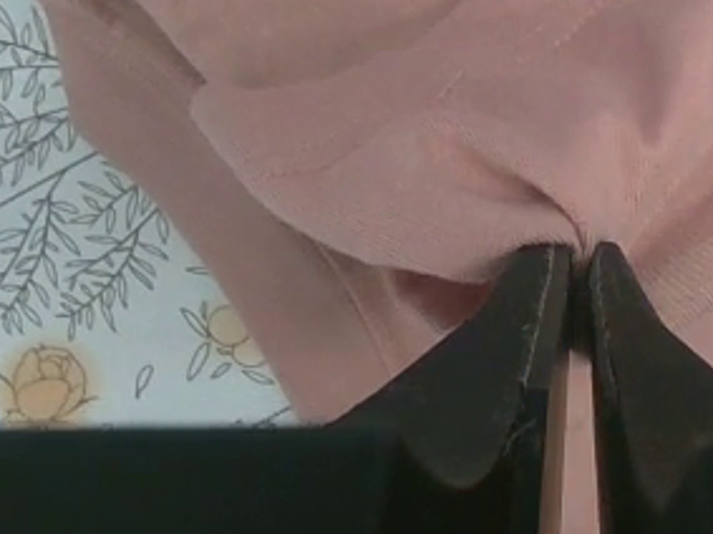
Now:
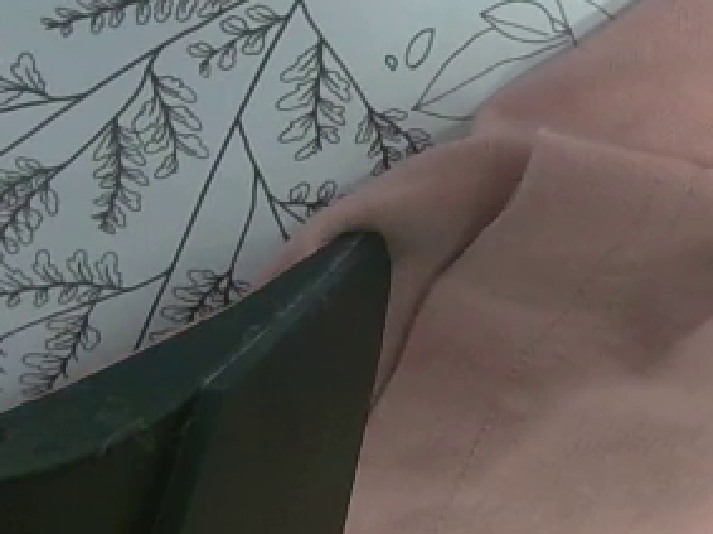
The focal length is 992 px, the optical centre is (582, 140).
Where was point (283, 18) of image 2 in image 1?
out of view
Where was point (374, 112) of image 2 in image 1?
out of view
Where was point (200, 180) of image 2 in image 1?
out of view
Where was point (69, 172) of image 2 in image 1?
out of view
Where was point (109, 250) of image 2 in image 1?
out of view
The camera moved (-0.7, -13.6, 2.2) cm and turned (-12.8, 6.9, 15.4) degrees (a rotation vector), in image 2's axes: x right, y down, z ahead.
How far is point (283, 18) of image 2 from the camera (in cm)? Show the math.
In image 1: out of view, so can't triangulate
Depth ≈ 13.9 cm
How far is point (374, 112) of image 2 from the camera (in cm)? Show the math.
In image 1: out of view, so can't triangulate
Depth ≈ 14.7 cm
